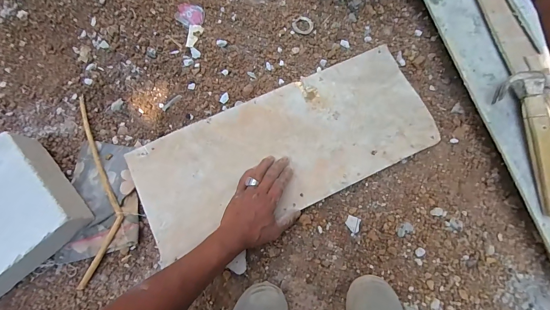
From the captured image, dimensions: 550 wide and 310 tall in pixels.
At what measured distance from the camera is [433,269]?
1.692 feet

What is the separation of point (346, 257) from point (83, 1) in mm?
775

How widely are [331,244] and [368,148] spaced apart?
198 millimetres

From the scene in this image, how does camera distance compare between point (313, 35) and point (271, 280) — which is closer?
point (271, 280)

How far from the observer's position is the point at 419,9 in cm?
63.8

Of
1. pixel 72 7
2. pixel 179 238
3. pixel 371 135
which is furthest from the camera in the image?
pixel 72 7

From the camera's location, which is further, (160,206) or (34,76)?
(34,76)

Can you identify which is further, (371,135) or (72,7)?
(72,7)

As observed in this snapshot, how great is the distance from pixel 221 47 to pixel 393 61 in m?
0.37

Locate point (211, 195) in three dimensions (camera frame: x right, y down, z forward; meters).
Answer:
(-0.116, 0.074, 0.513)

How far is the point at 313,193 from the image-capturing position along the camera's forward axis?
52.6cm

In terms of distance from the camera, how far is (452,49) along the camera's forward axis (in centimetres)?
55.3

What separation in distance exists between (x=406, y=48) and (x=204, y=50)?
1.442 ft

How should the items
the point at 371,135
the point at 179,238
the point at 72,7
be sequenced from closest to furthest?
1. the point at 179,238
2. the point at 371,135
3. the point at 72,7

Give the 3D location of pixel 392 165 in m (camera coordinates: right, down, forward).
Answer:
(0.237, 0.022, 0.565)

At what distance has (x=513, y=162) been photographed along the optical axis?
499 mm

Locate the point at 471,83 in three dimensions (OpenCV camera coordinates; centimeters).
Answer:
(37.5, -13.7, 53.8)

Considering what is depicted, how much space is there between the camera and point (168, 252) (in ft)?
1.58

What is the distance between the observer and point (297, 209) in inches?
20.37

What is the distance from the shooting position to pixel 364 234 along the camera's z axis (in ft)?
1.75

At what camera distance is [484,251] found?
518 mm

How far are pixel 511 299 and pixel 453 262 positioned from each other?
0.352ft

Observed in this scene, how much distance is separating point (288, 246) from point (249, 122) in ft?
0.81
